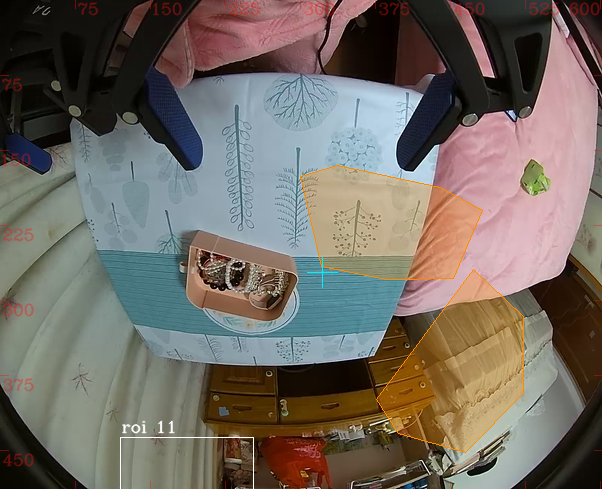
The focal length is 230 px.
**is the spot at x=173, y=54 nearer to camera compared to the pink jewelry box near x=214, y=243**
Yes

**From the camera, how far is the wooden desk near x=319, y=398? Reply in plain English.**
Estimated at 90.8cm.

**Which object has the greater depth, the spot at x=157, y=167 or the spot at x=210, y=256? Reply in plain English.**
The spot at x=210, y=256, by depth.

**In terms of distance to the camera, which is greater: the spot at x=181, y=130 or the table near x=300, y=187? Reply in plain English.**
The table near x=300, y=187 is further away.

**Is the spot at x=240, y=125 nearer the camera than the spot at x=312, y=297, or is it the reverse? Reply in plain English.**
Looks like the spot at x=240, y=125.

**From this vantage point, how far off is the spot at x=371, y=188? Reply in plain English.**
That's 35.2cm.

